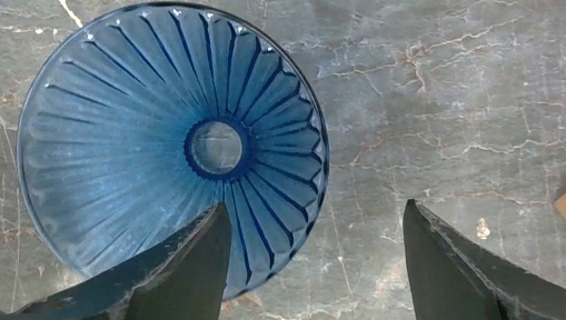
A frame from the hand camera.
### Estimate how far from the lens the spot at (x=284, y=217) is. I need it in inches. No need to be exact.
6 inches

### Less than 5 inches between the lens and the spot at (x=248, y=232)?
nope

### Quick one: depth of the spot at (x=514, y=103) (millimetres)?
221 millimetres

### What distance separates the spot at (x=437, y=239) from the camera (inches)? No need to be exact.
4 inches

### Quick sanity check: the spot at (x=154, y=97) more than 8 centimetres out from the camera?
yep

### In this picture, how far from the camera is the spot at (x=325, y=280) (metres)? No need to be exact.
0.23 metres

